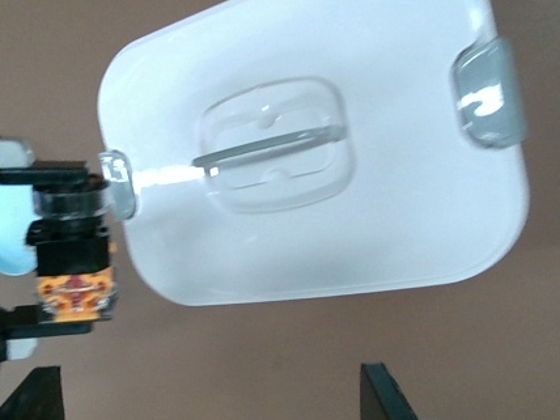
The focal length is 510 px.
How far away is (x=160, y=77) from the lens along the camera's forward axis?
41.8 centimetres

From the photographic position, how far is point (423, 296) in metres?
0.522

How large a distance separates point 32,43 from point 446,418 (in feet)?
2.273

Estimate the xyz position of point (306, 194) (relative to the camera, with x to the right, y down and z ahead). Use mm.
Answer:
(20, -12, 388)

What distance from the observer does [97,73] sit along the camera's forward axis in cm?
63.6

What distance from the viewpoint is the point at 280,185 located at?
395 millimetres

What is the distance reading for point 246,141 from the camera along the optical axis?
15.72 inches

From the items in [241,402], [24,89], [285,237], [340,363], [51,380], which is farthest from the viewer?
[24,89]

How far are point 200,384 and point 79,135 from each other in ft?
1.202

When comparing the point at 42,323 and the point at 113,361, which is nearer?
the point at 42,323

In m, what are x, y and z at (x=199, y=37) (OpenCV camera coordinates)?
(-0.065, -0.139, 0.397)

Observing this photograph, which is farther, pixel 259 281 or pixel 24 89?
pixel 24 89

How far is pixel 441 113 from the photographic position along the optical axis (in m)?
0.338

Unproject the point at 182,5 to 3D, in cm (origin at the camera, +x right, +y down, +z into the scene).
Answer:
(-11.3, -23.7, 57.1)

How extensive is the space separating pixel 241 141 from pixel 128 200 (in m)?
0.123

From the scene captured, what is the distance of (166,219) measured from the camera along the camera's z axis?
43.9 centimetres

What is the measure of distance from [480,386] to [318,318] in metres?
0.172

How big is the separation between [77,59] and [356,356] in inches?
19.95

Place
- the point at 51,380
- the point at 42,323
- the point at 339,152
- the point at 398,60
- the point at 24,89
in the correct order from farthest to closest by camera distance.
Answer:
the point at 24,89, the point at 339,152, the point at 398,60, the point at 42,323, the point at 51,380

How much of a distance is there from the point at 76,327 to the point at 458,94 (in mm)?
274

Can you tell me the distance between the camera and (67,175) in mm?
260

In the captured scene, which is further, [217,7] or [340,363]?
[340,363]

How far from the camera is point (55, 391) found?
143mm
